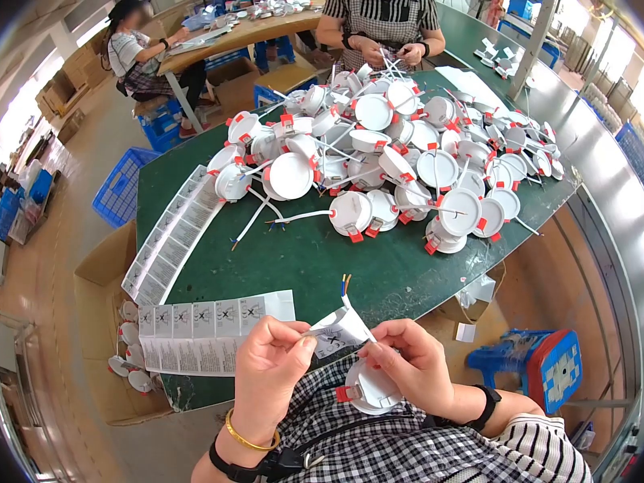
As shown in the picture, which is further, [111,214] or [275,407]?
[111,214]

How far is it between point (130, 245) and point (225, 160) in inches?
16.87

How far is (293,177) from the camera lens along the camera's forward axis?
0.377 m

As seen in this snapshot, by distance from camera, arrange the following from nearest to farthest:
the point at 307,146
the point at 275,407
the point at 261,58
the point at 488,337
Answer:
the point at 275,407, the point at 307,146, the point at 488,337, the point at 261,58

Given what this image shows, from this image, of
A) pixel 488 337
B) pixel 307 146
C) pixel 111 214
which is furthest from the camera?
pixel 111 214

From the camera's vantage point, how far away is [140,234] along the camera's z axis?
424 mm

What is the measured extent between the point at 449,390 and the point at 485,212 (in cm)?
29.0

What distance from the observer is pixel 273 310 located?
35.3cm

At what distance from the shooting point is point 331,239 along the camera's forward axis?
39.8 centimetres

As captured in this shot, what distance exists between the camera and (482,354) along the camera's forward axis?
0.834 meters

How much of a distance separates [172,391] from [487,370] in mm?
1123

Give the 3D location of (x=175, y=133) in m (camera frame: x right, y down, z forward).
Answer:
(-1.016, -0.745, 1.366)

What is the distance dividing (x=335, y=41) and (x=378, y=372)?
0.988 metres

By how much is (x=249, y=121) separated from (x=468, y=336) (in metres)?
1.228

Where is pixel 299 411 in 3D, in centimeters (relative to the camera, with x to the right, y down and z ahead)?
(-4.5, 32.5, 39.1)

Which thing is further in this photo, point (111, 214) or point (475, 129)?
point (111, 214)

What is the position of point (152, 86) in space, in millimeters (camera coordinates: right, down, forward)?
(-1088, -983, 1058)

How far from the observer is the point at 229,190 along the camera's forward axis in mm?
397

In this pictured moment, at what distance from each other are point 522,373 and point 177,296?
3.476 feet

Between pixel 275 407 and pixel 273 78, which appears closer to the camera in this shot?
pixel 275 407

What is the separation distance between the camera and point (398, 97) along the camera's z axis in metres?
0.405

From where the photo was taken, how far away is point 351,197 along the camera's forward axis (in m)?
0.371

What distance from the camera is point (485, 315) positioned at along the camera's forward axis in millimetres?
1026
